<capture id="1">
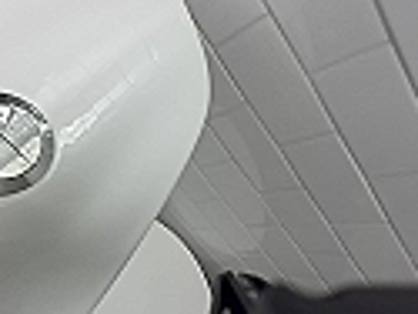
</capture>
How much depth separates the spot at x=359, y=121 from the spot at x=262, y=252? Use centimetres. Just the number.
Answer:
27.9
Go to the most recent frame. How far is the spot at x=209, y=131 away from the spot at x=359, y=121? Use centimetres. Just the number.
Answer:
19.4
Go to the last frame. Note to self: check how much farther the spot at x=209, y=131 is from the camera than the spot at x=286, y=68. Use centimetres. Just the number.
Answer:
11.4
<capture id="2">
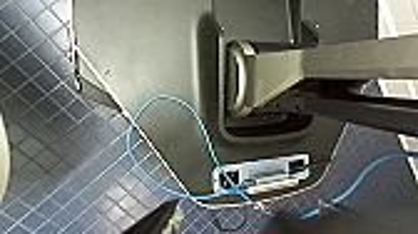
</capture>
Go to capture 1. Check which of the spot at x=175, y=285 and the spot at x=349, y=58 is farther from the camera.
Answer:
spot at x=175, y=285
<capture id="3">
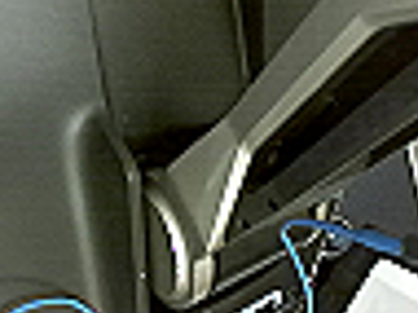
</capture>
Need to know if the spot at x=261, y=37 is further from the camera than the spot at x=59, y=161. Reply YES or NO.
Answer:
YES
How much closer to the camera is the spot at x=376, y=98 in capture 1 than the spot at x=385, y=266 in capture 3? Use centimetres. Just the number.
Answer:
66.1
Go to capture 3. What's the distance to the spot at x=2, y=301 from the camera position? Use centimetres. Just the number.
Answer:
32.0
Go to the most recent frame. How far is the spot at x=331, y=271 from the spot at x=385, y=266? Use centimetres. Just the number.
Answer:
14.1
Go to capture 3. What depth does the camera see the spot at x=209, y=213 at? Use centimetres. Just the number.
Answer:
29.8
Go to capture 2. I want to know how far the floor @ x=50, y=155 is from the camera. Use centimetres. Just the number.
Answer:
60.6
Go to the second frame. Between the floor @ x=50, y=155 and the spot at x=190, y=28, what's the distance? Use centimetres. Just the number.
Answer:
51.9
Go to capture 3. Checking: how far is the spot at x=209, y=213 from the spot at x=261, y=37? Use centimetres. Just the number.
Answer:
24.7
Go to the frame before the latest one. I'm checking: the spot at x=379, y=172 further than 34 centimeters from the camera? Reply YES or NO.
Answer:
YES
